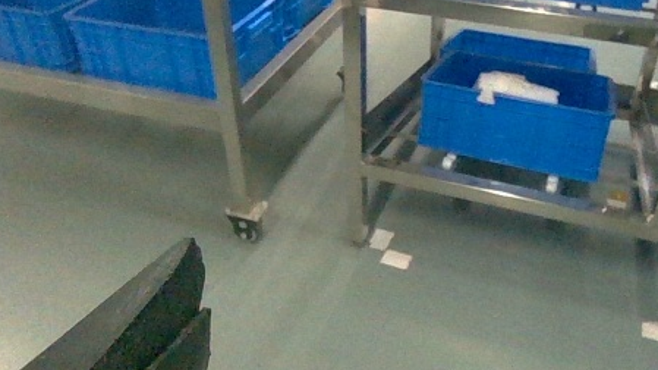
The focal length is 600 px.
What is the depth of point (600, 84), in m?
1.487
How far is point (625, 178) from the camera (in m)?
1.522
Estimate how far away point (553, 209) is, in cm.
124.9
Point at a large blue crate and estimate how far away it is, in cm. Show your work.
Position in the image: (559, 140)
Edge pixels: (424, 92), (607, 131)
Size in pixels = √((607 - 424)² + (131 - 92)²) = 187 px
Physical size ≈ 40.8 cm
Distance = focal length × physical size / size in pixels = 600 × 40.8 / 187 = 130.9 cm
